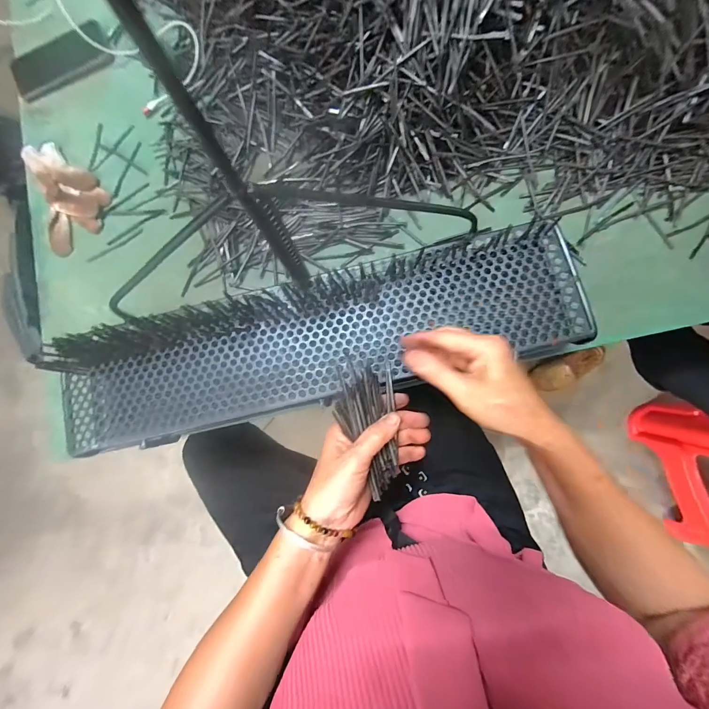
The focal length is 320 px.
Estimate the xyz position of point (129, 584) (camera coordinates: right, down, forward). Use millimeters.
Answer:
(-739, 754, 1061)

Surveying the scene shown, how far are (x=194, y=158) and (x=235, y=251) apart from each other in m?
0.170

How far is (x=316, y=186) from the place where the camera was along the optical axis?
477 millimetres

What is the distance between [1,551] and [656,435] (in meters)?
2.207

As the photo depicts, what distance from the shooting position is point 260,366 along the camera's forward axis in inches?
14.59

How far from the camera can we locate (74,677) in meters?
1.032

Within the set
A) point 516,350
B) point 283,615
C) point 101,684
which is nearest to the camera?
point 283,615

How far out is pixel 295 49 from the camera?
0.450m

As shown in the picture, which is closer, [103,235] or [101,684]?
[103,235]

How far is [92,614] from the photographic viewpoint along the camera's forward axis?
1.073 metres

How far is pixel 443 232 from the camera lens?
0.451m

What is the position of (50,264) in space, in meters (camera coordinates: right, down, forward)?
(-0.464, -0.138, 0.494)

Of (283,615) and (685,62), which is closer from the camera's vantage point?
(283,615)

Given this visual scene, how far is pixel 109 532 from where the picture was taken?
106.6 cm

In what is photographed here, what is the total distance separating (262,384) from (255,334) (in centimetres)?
5.9

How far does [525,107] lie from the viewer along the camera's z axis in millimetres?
442

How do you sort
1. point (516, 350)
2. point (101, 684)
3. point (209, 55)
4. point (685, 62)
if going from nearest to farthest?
point (516, 350) → point (685, 62) → point (209, 55) → point (101, 684)

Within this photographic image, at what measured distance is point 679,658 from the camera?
223 mm

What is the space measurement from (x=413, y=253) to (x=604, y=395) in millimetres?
984

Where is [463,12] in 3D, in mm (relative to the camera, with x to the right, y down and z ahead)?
(122, -382, 362)

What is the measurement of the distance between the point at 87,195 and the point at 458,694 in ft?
2.362

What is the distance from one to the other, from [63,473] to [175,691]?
45.85 inches

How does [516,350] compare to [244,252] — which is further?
[244,252]
